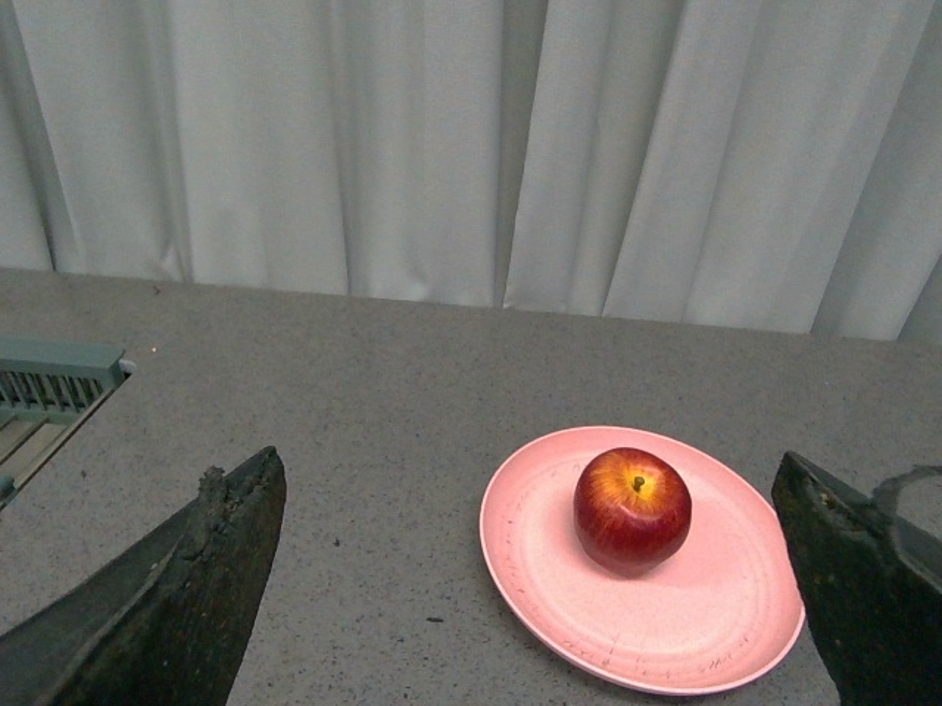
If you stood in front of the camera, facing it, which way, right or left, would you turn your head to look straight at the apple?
left
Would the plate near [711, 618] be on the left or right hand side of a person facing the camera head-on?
left
